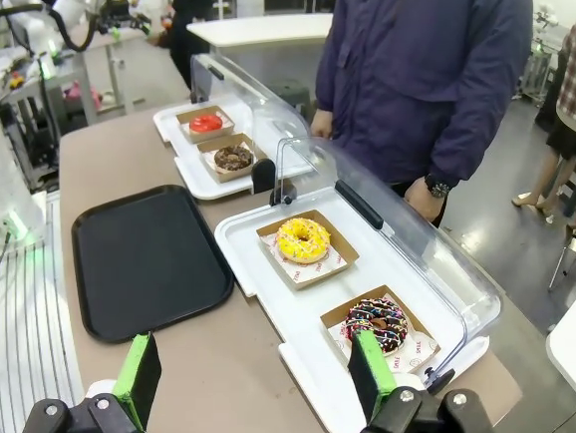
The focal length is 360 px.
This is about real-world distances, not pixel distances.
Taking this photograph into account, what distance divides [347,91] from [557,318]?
1496 millimetres

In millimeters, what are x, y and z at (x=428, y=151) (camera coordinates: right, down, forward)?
(301, -141, 730)

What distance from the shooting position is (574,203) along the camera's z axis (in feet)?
5.89

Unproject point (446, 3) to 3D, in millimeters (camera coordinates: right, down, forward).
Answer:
(281, -375, 515)

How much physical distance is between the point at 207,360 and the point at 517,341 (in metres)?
1.40

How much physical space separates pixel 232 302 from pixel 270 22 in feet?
4.75

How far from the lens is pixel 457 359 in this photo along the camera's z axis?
46.3 centimetres

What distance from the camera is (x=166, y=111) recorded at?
102.1 cm

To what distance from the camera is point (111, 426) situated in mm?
72

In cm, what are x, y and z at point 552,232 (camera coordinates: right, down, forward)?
(161.2, 8.7, 178.1)

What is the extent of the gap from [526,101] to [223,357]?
174.92 inches

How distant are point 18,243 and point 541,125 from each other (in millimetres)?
4027

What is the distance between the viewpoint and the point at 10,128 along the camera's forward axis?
1.73m

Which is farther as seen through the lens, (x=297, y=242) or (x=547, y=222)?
(x=547, y=222)

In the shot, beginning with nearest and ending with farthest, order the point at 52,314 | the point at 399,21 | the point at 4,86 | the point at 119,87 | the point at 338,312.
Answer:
the point at 338,312
the point at 399,21
the point at 52,314
the point at 4,86
the point at 119,87

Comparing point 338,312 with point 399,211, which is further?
point 338,312

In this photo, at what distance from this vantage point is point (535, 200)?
1880 millimetres

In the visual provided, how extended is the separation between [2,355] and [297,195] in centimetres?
73.0

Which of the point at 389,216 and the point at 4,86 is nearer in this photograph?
the point at 389,216

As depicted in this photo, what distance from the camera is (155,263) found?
24.12 inches

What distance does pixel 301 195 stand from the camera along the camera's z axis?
72.4 cm

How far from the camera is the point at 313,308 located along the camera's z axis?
0.56 m

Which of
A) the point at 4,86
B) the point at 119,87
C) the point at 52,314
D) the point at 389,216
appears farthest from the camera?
the point at 119,87
